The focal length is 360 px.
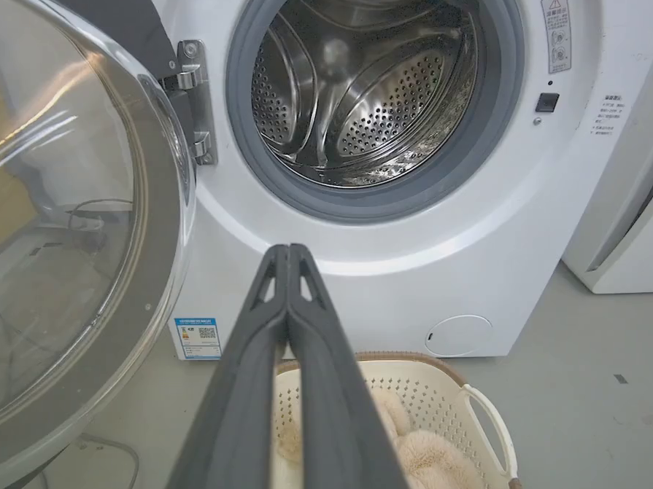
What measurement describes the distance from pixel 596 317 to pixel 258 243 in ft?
2.57

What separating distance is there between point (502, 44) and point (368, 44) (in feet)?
1.29

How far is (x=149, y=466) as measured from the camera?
0.51 m

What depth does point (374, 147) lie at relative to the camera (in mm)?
791

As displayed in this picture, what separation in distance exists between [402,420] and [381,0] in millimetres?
704

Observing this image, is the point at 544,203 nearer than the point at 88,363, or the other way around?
the point at 88,363

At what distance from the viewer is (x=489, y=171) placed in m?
0.48

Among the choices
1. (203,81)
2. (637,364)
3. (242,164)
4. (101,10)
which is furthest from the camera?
(637,364)

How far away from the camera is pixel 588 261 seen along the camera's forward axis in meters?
0.87

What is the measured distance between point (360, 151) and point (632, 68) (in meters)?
0.50

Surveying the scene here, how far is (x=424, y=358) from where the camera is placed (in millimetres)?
521

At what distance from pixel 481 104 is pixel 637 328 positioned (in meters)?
0.69

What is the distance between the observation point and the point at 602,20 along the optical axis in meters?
0.36

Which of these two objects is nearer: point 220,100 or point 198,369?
point 220,100

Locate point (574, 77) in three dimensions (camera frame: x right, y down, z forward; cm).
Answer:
(28.2, -19.1, 41.2)

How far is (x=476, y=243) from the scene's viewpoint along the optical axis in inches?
20.58

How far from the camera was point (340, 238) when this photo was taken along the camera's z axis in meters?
0.52

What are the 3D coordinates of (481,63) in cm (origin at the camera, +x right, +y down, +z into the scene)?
(18.0, -21.2, 41.8)

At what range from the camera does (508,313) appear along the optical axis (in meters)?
0.62

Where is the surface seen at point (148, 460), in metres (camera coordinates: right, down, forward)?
(-0.272, 0.331, 0.521)

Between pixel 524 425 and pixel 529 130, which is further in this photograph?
pixel 524 425

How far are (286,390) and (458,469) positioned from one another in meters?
0.23

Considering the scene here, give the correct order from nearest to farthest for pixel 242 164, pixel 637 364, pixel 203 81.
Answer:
pixel 203 81 → pixel 242 164 → pixel 637 364
